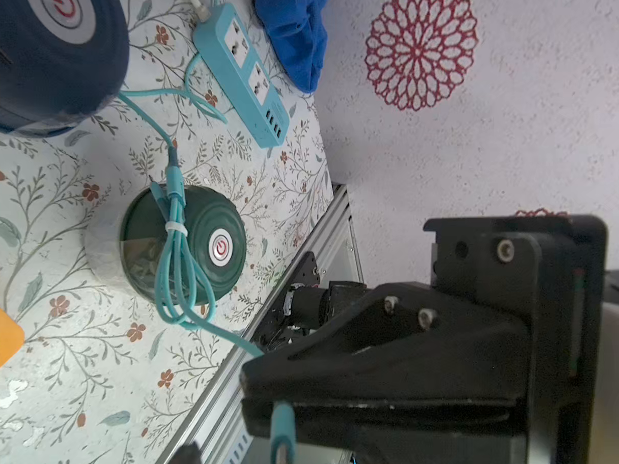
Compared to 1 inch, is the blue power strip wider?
Yes.

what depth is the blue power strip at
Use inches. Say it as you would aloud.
Thirteen inches.

